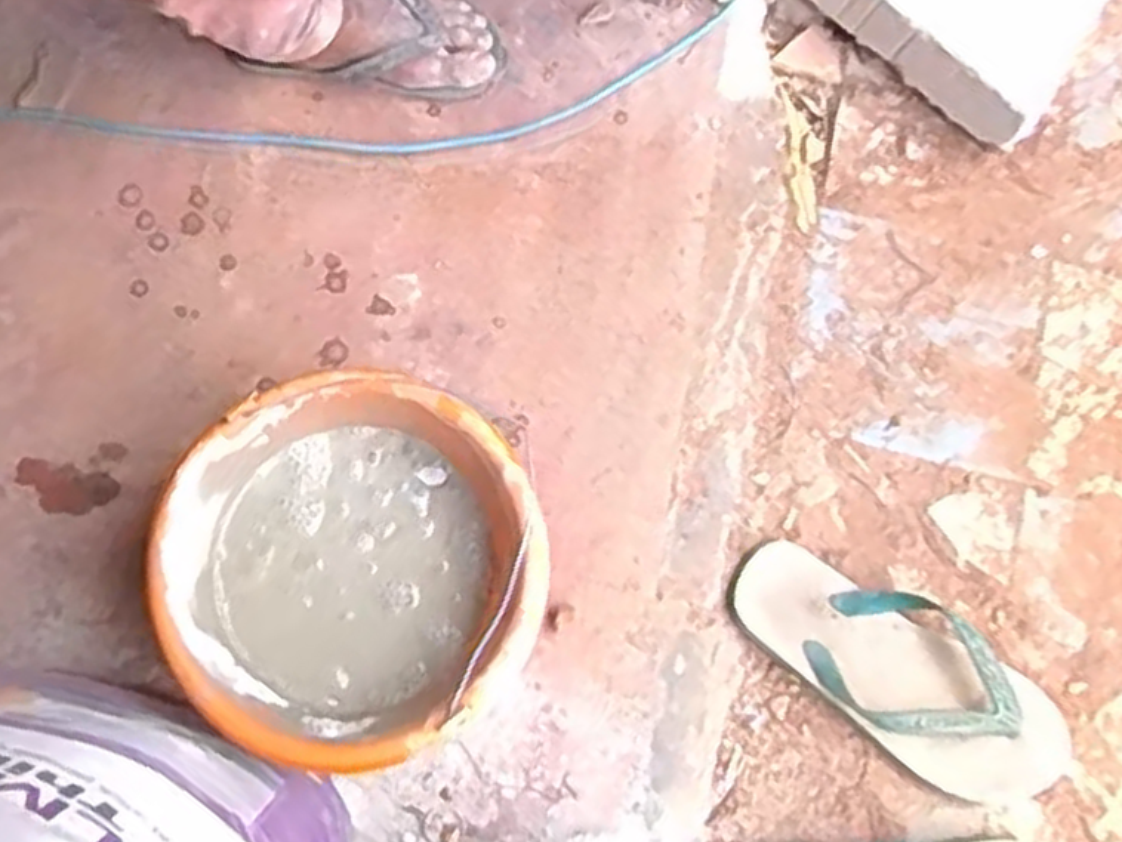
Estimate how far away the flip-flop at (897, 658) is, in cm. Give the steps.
Edges: (758, 545), (1050, 787)
True span ≈ 29.6 cm
Span in the image = √((1050 − 758)² + (787 − 545)²) = 379 px
Focal length ≈ 1060 px
Distance from the camera = focal length × true span ÷ span in the image = 1060 × 29.6 ÷ 379 = 82.8 cm
